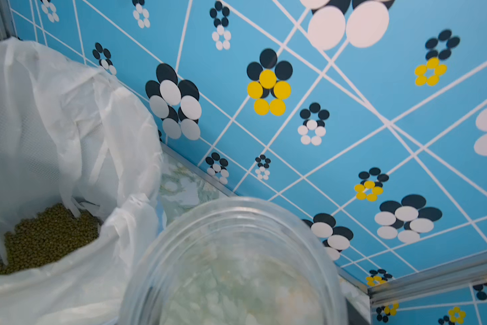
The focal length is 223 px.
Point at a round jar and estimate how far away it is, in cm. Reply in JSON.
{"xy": [234, 271], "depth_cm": 10.9}
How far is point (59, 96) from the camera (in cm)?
26.7
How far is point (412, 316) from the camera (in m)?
0.563
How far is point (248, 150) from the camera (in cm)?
54.0
